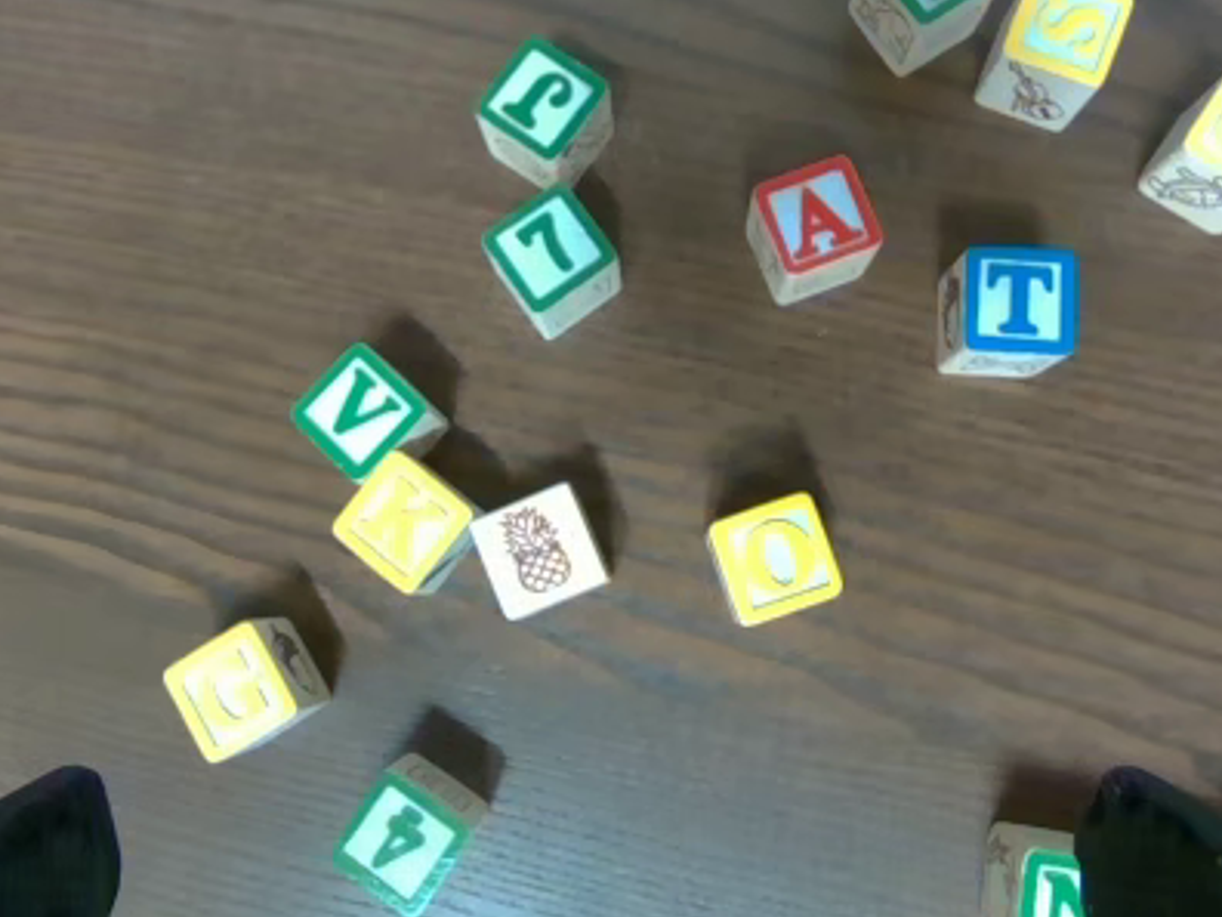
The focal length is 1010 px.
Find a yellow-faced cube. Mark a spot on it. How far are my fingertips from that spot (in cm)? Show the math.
Where the fingertips would meet: at (577, 829), depth ≈ 9.5 cm
Yellow-faced cube: at (769, 544), depth ≈ 27.5 cm
Forward = object depth − fingertip depth = 27.5 − 9.5 = 18.0 cm
Right of the fingertips ≈ 5.1 cm
Down from the fingertips ≈ -1.4 cm
Total distance = √(forward² + right² + down²) = √(18.0² + 5.1² + (-1.4)²) = 18.8 cm
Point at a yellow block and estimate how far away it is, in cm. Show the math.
Location: (1069, 10)
Edge pixels: (1017, 8), (1119, 44)
Size in the image = √((1119 − 1017)² + (44 − 8)²) = 108 px
True size ≈ 3.0 cm
Distance from the camera = focal length × true size ÷ size in the image = 1010 × 3.0 ÷ 108 = 28.1 cm
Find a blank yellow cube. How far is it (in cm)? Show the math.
Location: (248, 686)
Edge pixels: (186, 718), (308, 652)
Size in the image = √((308 − 186)² + (718 − 652)²) = 139 px
True size ≈ 3.8 cm
Distance from the camera = focal length × true size ÷ size in the image = 1010 × 3.8 ÷ 139 = 27.6 cm
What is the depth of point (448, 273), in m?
0.32
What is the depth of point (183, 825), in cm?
30.8
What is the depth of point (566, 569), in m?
0.28
